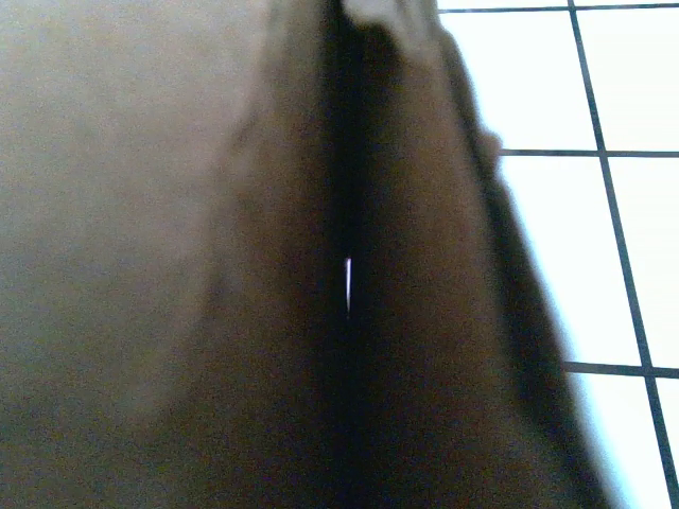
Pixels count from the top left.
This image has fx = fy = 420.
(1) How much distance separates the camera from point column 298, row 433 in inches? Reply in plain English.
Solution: That's 2.9 inches.
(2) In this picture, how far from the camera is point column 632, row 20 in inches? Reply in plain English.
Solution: Looks like 8.9 inches.
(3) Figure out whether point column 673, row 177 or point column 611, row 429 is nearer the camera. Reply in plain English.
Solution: Point column 611, row 429, by the look of it.
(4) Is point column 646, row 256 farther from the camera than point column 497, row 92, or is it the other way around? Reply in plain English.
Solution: Probably point column 497, row 92.
